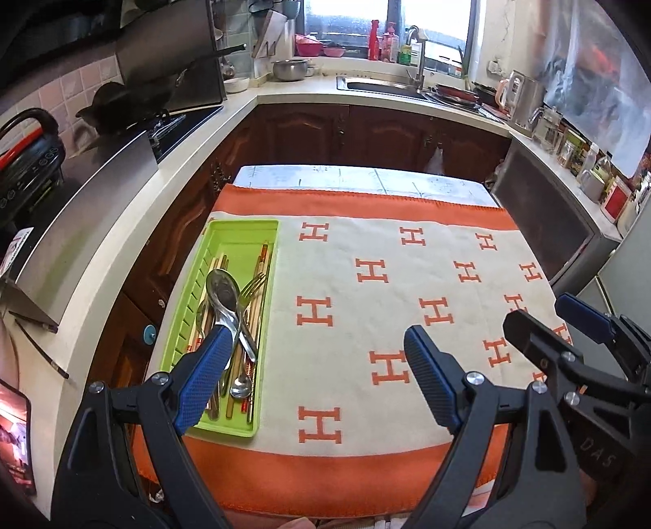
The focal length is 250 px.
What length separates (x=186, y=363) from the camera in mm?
81

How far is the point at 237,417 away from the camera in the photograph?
9.00 inches

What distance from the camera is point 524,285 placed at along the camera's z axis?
35.8 centimetres

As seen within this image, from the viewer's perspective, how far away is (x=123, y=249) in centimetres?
27.3

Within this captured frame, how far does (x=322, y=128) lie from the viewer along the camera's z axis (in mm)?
884

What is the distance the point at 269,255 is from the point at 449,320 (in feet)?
0.943

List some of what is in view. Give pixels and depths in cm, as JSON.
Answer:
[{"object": "green tray", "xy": [234, 228], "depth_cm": 38.6}]

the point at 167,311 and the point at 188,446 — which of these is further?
the point at 167,311

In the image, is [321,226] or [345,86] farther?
[345,86]

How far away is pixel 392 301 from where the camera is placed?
0.341m

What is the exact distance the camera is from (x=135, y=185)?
343 mm

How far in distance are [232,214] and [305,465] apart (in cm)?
42.0

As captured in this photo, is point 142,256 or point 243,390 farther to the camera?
point 142,256

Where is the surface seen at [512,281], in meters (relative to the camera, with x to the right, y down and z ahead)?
(0.361, 0.047, 0.365)

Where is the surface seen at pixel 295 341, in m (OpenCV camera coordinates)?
(-0.030, 0.106, 0.300)

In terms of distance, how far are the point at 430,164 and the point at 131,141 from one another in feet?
3.451

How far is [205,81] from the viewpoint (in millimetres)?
639

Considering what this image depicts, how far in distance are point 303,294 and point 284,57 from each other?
51.05 inches
